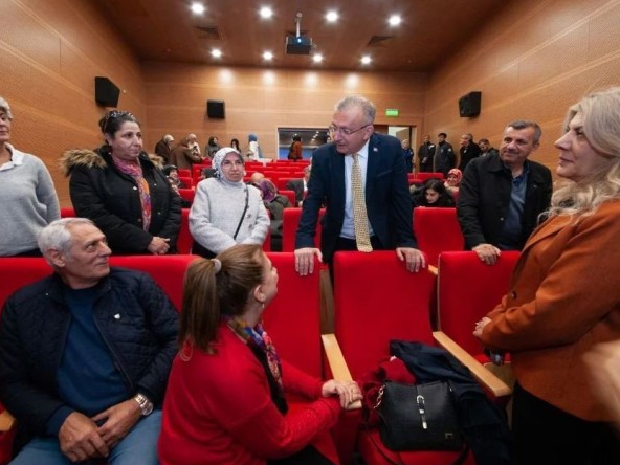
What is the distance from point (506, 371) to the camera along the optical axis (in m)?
1.32

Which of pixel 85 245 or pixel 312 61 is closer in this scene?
pixel 85 245

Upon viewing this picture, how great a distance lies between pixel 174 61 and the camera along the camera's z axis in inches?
390

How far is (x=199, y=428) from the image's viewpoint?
92cm

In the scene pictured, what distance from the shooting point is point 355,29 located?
7746 millimetres

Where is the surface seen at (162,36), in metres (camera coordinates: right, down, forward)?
(-3.36, -4.47, 8.06)

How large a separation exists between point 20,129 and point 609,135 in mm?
5758

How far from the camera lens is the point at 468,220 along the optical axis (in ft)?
6.63

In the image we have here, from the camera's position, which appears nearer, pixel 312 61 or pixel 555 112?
pixel 555 112

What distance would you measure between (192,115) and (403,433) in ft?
34.9

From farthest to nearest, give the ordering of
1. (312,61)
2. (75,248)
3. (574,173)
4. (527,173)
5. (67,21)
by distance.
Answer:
(312,61)
(67,21)
(527,173)
(75,248)
(574,173)

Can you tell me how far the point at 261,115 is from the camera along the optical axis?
10.5 metres

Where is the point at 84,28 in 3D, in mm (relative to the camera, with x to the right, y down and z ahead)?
(-3986, -3589, 6226)

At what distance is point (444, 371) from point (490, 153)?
139 centimetres

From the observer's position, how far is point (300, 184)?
174 inches

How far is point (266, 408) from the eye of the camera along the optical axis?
891mm

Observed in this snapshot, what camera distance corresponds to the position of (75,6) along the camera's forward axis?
19.3 feet

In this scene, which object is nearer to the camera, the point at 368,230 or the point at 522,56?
the point at 368,230

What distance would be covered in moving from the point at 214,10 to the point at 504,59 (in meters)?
5.74

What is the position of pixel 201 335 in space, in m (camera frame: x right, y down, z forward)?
(-0.27, 0.26, 0.89)

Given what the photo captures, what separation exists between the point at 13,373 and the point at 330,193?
1.40m

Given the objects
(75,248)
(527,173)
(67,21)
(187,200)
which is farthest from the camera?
(67,21)

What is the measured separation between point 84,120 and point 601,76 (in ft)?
26.7
